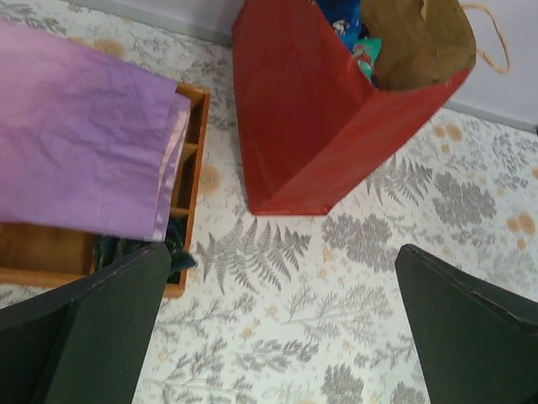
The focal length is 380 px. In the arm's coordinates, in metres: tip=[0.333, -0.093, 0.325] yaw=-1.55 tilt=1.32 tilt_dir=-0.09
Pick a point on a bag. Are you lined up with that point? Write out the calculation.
Bag: pixel (318, 128)
Spot straight below the gripper: (171, 331)
Offset right in the picture ≈ 0.089 m
Offset up in the picture ≈ 0.169 m
Picture right, in the arm's axes = (cos(yaw), sin(yaw)) = (cos(-1.55), sin(-1.55)) = (0.021, -1.000)
Picture up, in the arm's axes = (-sin(yaw), cos(yaw)) = (1.000, 0.021)
Move = offset right × picture right + offset up × picture up = 0.089 × (0.021, -1.000) + 0.169 × (1.000, 0.021) = (0.171, -0.085) m
New position = tip + move = (0.333, -0.093) + (0.171, -0.085) = (0.504, -0.178) m
Distance to move = √(0.171² + (-0.085)²) = 0.191 m
Lined up (within 0.02 m)? 0.191 ≥ 0.02, so no
